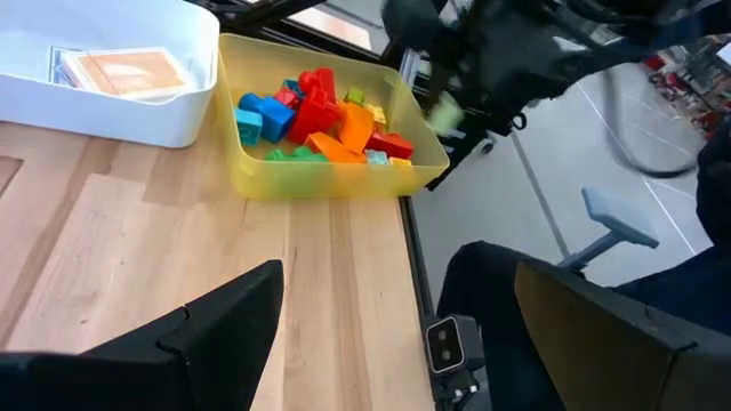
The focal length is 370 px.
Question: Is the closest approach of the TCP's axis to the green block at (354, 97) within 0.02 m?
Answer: No

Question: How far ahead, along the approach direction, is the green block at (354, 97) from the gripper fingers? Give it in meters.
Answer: 0.434

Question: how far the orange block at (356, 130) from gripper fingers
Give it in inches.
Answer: 13.6

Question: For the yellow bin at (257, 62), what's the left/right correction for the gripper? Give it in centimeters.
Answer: left 14.5

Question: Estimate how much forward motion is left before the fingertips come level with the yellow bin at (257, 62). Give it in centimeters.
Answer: 37.9

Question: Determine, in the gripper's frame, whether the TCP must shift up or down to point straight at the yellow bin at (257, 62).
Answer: up

